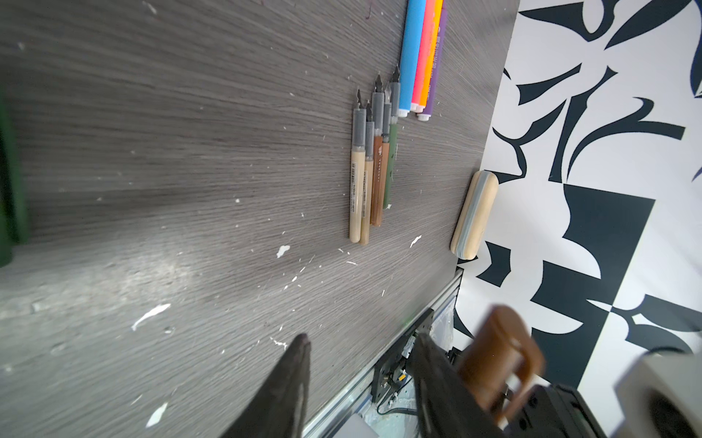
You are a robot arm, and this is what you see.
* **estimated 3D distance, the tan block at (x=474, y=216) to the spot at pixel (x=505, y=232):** 7 inches.
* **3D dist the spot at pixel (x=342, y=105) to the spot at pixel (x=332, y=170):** 2 inches.
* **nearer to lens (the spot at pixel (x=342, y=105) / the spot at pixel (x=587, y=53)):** The spot at pixel (x=342, y=105).
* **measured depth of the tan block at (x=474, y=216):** 19 inches.
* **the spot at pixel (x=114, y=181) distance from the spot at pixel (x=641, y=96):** 29 inches.
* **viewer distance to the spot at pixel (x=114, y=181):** 4 inches.
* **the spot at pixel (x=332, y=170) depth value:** 8 inches.
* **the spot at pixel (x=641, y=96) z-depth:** 17 inches.
